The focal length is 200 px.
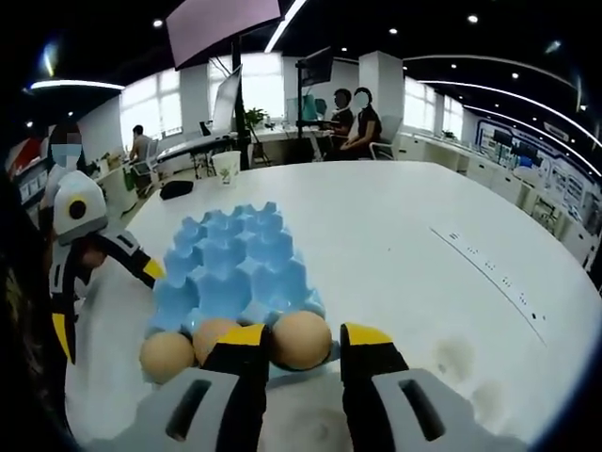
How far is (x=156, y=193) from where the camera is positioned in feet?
1.611

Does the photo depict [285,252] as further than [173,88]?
No

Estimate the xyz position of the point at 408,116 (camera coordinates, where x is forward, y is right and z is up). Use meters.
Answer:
(4.173, 2.849, 3.193)

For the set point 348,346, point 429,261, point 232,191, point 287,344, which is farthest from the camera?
point 232,191

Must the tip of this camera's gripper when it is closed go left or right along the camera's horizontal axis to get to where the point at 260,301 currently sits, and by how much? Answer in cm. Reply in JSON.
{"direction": "left", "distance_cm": 4.6}

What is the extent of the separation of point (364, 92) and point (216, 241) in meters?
2.148

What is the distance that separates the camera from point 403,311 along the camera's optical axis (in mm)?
166

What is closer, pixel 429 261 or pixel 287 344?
pixel 287 344

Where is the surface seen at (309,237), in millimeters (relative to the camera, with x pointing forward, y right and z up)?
(274, 8, -6)

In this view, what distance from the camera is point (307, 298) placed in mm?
147

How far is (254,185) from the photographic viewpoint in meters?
0.467

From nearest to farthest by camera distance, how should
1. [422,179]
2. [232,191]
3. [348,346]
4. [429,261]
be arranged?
[348,346] < [429,261] < [232,191] < [422,179]

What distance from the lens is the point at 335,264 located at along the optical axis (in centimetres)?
22.9

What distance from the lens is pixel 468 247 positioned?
24.3 centimetres

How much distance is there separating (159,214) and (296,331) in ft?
1.387

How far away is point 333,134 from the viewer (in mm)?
2072

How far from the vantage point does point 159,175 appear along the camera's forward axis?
3.467 metres

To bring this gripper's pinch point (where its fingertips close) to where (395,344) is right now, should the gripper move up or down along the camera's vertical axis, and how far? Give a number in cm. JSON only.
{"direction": "down", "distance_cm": 3.9}

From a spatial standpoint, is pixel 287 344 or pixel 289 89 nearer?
pixel 287 344

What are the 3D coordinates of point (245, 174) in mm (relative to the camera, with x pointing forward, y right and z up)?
(550, -174, 173)

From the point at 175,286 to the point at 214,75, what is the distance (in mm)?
4785

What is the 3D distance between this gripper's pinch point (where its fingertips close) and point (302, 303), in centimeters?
2.2

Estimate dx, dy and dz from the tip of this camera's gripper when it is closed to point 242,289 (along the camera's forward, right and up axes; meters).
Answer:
(0.031, -0.064, 0.008)

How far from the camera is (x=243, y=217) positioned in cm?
24.3

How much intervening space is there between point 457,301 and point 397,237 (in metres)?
0.133

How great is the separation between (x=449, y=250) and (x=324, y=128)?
215.7cm

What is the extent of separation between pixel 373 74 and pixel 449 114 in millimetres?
3777
